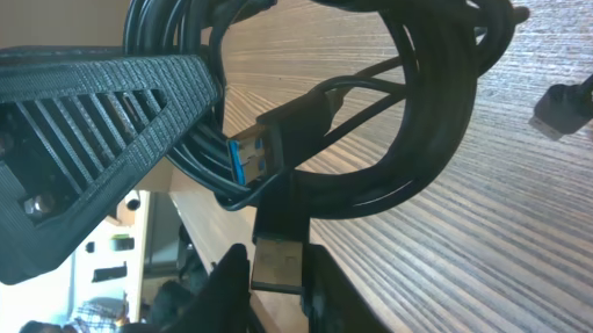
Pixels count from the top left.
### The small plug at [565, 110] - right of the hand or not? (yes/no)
yes

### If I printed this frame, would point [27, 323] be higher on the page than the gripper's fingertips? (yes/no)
No.

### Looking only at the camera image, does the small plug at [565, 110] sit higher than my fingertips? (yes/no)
Yes.

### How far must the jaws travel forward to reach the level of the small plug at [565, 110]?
Close to 0.067 m.

